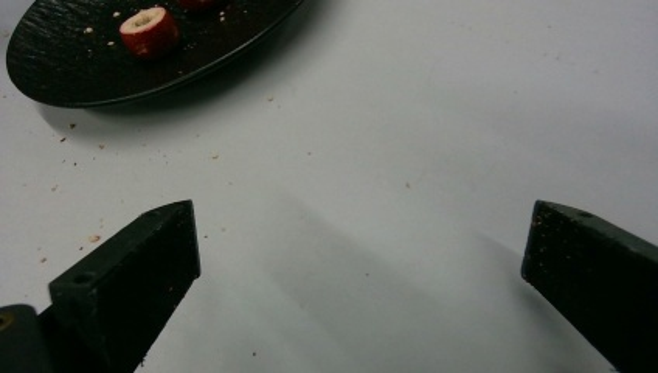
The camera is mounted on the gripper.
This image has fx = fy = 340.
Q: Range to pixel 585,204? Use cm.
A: 11.0 centimetres
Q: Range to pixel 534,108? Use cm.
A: 13.3 centimetres
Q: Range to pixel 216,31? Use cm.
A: 18.9 centimetres
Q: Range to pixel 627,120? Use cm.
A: 12.2 centimetres
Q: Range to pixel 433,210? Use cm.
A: 12.0 centimetres
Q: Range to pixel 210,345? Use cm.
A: 11.1 centimetres
